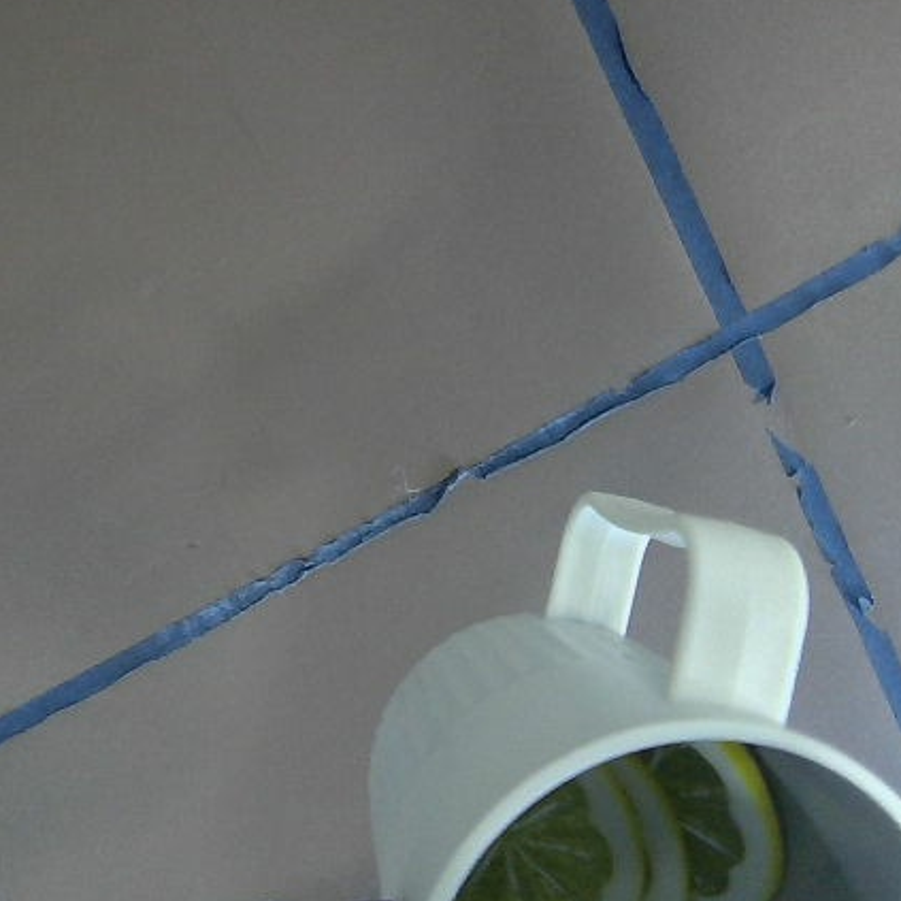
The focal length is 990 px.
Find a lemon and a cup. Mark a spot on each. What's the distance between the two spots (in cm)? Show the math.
Lemon: pixel (712, 780), depth ≈ 17.8 cm
Cup: pixel (518, 703), depth ≈ 17.0 cm
Difference in the image plane ≈ 3.9 cm
Depth difference = 17.8 − 17.0 = 0.8 cm
Distance = √(difference in the image plane² + depth difference²) = √(3.9² + 0.8²) = 4.0 cm
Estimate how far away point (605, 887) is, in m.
0.18
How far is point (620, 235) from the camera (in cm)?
33.4
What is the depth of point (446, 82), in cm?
31.8
